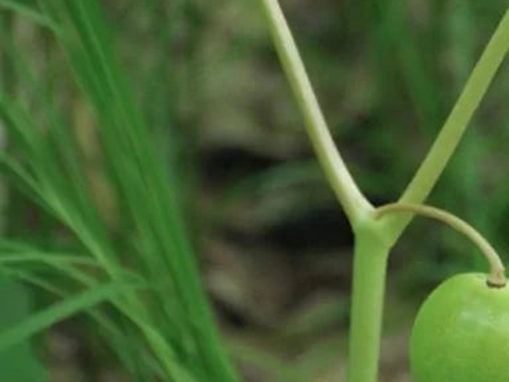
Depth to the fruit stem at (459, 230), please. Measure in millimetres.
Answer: 627 millimetres
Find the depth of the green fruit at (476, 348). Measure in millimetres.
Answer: 623 millimetres
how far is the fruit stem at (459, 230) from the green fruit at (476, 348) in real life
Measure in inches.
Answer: 1.2 inches
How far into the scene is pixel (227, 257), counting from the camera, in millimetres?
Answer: 1202 millimetres
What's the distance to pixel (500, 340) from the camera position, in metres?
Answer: 0.624 metres
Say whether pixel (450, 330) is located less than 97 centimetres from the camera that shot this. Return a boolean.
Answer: true
